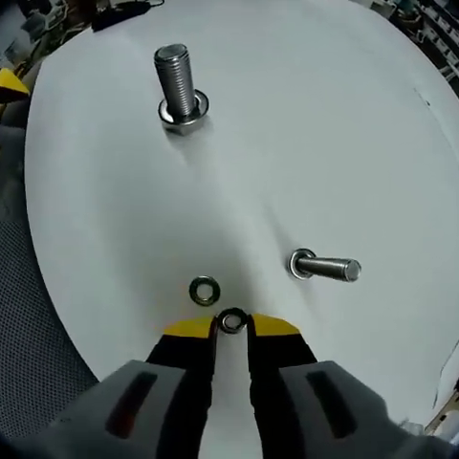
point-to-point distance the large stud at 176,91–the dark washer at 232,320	148 mm.
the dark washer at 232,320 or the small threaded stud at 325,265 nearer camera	The small threaded stud.
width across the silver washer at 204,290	20 mm.
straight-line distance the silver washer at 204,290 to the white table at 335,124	172 mm.
